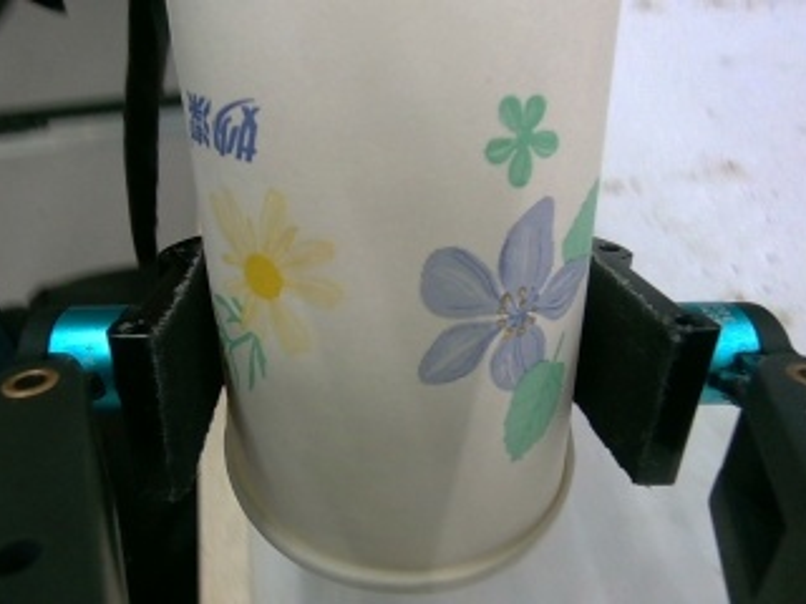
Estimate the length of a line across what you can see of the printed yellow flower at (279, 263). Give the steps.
True span: about 2.2 cm
Edges: (267, 195), (296, 353)
Span in the image = sqrt((296 - 267)^2 + (353 - 195)^2) = 161 px
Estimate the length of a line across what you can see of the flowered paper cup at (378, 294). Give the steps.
True span: about 5.5 cm
Edges: (212, 294), (583, 294)
Span in the image = 583 - 212 = 371 px
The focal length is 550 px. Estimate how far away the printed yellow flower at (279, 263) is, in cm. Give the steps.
Distance = focal length * true span / span in the image = 550 * 2.2 / 161 = 7.5 cm
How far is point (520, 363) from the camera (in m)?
0.077
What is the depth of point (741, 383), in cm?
7.4
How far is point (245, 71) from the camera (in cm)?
6.4
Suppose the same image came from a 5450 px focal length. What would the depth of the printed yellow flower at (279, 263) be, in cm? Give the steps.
Distance = focal length * true span / span in the image = 5450 * 2.2 / 161 = 74.5 cm
